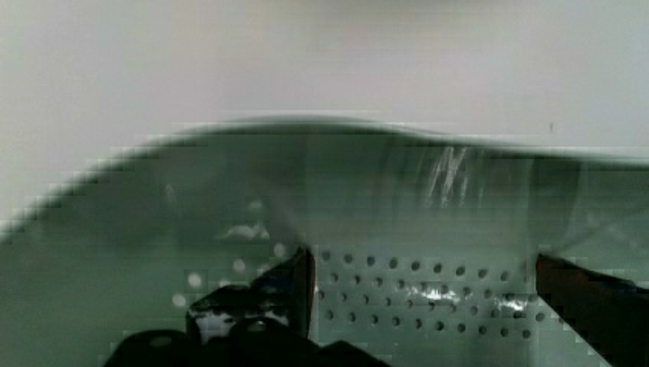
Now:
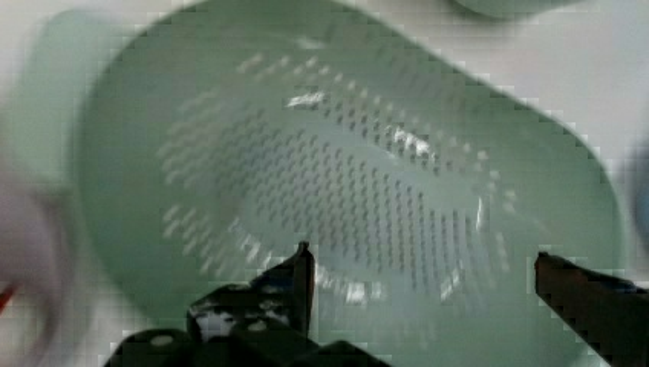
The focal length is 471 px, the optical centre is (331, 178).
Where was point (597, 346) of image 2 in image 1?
on the gripper
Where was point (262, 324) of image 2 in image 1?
on the gripper
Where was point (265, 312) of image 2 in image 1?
on the gripper
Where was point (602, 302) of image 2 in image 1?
on the gripper
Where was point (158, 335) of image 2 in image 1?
on the gripper
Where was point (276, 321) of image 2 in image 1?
on the gripper
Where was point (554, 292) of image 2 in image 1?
on the gripper
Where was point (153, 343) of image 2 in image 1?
on the gripper
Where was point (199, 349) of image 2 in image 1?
on the gripper
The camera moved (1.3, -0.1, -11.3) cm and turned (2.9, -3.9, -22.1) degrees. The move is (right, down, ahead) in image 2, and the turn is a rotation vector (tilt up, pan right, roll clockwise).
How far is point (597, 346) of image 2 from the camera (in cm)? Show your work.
Match in image 1: it moves with the camera, so can't triangulate
Depth by eye ≈ 13.4 cm
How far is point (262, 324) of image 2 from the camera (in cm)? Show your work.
Match in image 1: it moves with the camera, so can't triangulate
Depth by eye ≈ 10.2 cm
